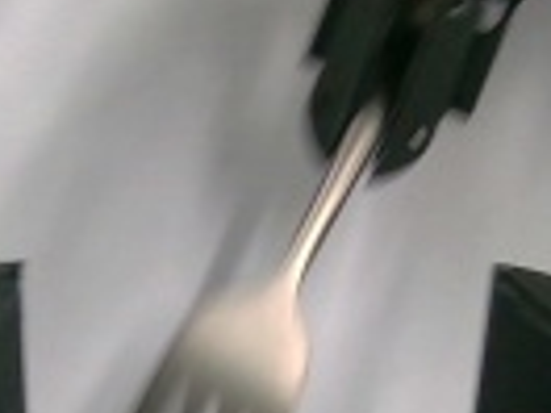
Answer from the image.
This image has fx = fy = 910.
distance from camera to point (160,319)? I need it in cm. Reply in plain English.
Seen from the camera, point (160,319) lies at a depth of 20.6 centimeters.
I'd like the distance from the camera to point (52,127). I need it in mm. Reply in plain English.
The estimated depth of point (52,127) from the camera is 242 millimeters.
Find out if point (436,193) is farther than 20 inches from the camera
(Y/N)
N
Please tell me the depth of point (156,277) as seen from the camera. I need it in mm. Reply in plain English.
Along the camera's viewing axis, point (156,277) is 214 millimeters out.
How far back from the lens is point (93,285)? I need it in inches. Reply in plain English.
From the lens, point (93,285) is about 8.2 inches away.
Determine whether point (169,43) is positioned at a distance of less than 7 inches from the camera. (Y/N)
N
